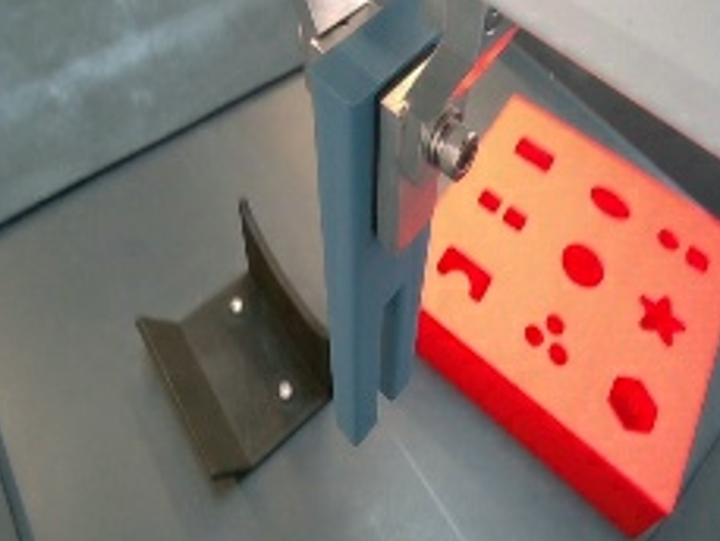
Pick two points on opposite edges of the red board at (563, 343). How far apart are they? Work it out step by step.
Physical span ≈ 23.8 cm
Edges: (506, 428), (669, 189)
Apparent span = sqrt((669 - 506)^2 + (428 - 189)^2) = 289 px
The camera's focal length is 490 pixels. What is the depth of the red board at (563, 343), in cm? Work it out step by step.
Depth = focal length * physical span / apparent span = 490 * 23.8 / 289 = 40.4 cm
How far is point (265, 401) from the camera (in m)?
0.388
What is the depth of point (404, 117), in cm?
11.8
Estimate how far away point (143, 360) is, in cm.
40.6
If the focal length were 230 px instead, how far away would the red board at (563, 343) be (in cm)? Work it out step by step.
Depth = focal length * physical span / apparent span = 230 * 23.8 / 289 = 18.9 cm
